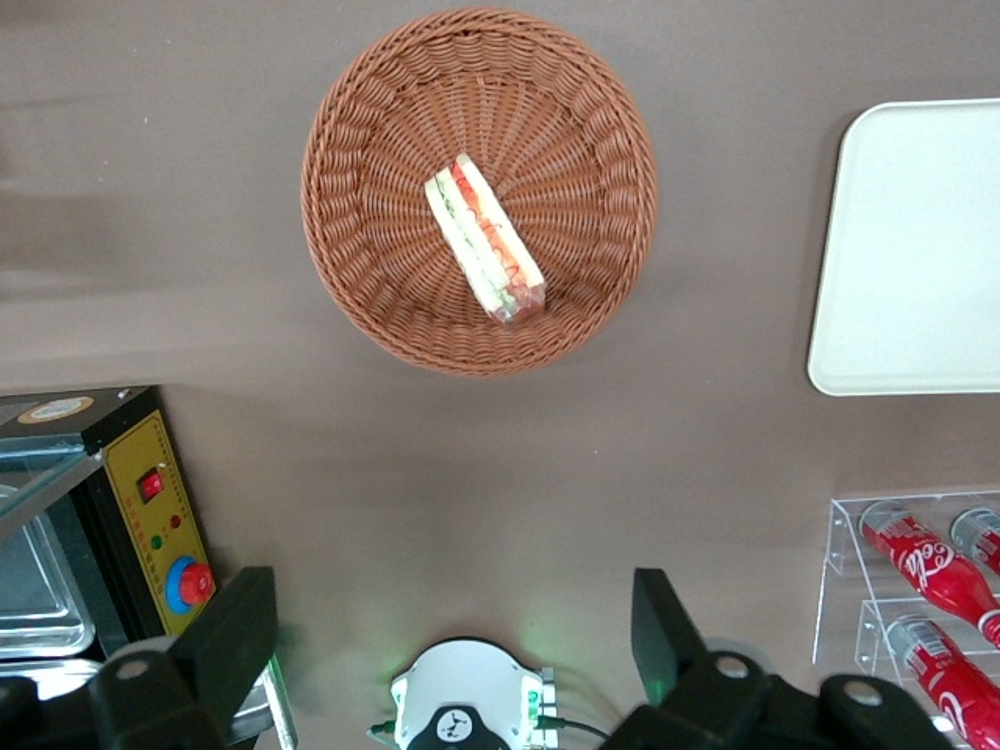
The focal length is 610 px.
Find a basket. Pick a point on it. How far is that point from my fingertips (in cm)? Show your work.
Where the fingertips would meet: pixel (459, 577), depth: about 16.3 cm
Basket: pixel (497, 86), depth: about 50.5 cm
Forward = object depth - fingertip depth = 50.5 - 16.3 = 34.2 cm
Right of the fingertips: about 0.7 cm
Down from the fingertips: about -30.1 cm
Distance = sqrt(forward^2 + right^2 + down^2) = sqrt(34.2^2 + 0.7^2 + (-30.1)^2) = 45.6 cm
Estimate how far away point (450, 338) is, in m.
0.57
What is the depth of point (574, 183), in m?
0.53
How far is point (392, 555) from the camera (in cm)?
69.4
